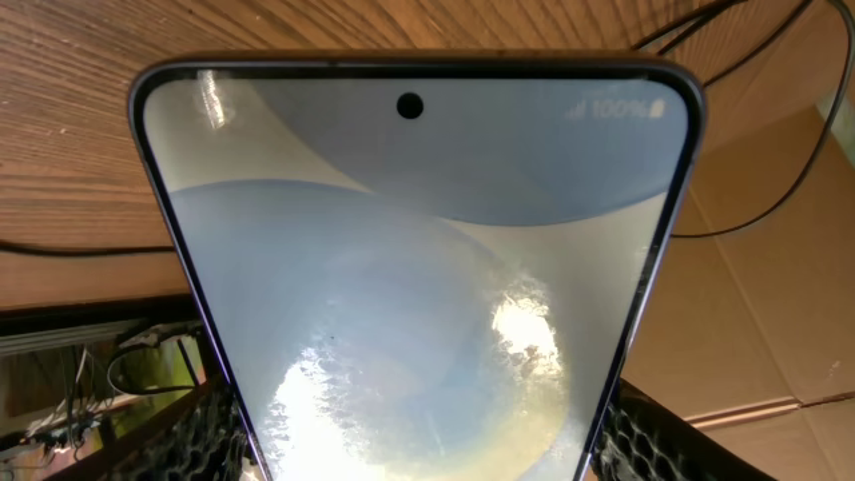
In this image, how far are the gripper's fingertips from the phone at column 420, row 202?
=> The phone at column 420, row 202 is 4.9 cm away.
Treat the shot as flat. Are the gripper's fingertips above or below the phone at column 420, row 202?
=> The gripper's fingertips appear below the phone at column 420, row 202 in the shot.
